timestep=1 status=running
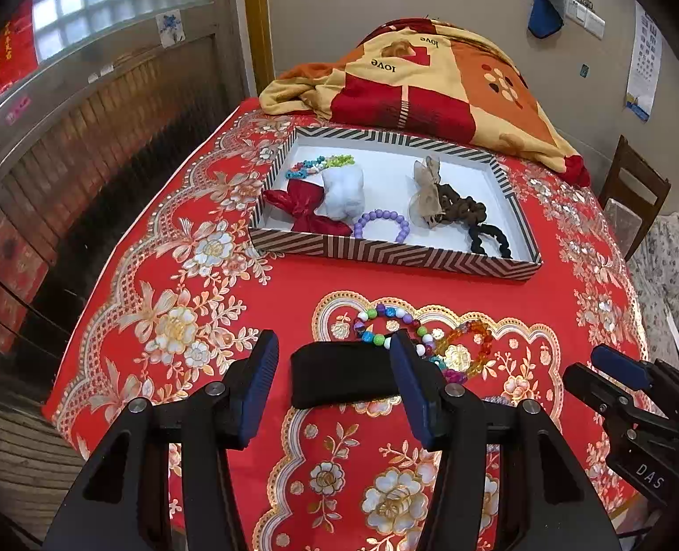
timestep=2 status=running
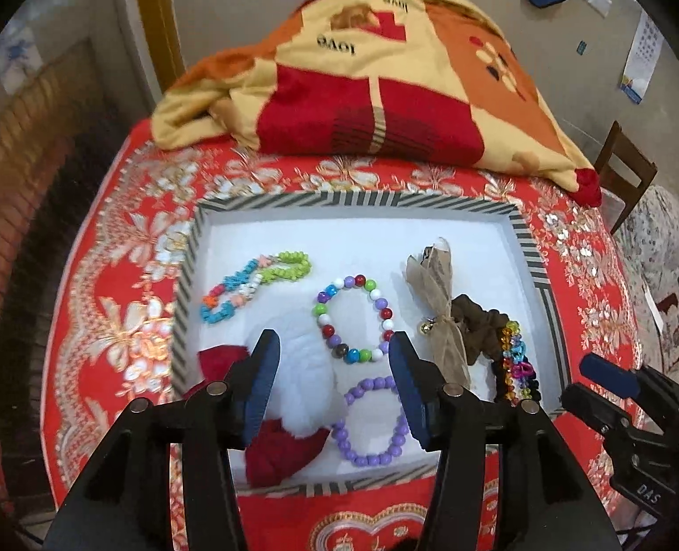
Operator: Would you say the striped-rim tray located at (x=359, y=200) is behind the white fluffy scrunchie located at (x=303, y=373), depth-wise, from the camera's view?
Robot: yes
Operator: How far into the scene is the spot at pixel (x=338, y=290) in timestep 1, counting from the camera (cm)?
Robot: 26.4
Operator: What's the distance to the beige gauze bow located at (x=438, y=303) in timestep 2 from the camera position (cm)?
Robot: 19.7
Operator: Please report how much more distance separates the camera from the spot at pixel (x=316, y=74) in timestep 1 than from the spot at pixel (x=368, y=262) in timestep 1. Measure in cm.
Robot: 17.0
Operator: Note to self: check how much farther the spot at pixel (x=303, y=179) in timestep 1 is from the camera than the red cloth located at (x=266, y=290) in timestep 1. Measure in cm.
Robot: 8.9
